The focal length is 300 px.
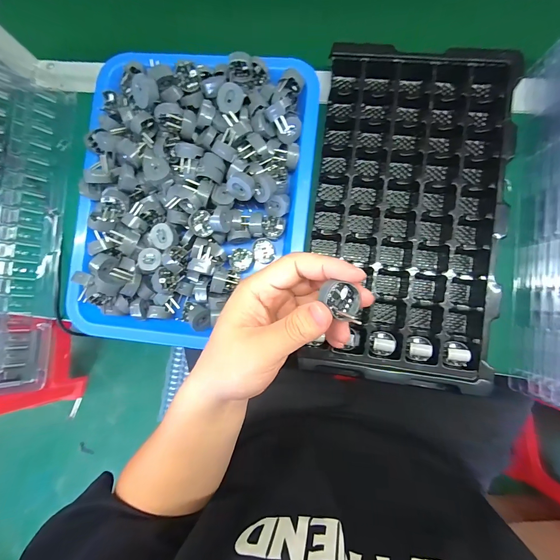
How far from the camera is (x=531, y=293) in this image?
31.0cm

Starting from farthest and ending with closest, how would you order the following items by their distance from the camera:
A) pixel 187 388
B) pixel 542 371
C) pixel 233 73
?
pixel 233 73 → pixel 542 371 → pixel 187 388

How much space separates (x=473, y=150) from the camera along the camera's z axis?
0.349 m

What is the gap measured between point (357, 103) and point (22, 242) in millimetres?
413

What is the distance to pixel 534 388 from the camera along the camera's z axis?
295mm

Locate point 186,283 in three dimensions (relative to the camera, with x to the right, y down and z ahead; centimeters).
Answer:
(-10.6, 0.4, 34.1)

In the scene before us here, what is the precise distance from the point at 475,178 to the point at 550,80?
120 millimetres

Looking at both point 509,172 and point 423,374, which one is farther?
point 509,172

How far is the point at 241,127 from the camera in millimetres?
317

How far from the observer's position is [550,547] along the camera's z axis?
720 mm

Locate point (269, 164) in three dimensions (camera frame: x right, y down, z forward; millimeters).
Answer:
(-11, -130, 341)

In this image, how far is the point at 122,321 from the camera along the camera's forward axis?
1.140ft

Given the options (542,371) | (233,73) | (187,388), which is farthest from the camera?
(233,73)

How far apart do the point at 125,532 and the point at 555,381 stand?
40.7 cm

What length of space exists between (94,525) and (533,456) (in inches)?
41.33

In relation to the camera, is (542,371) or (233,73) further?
(233,73)

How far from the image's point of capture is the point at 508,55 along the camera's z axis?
1.056 feet

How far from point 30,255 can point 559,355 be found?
1.868 feet

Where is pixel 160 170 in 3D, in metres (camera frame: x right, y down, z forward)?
(-0.124, -0.114, 0.315)

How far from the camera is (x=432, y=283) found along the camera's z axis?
341 mm

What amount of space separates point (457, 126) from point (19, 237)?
1.653ft

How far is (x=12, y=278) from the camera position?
0.343 m
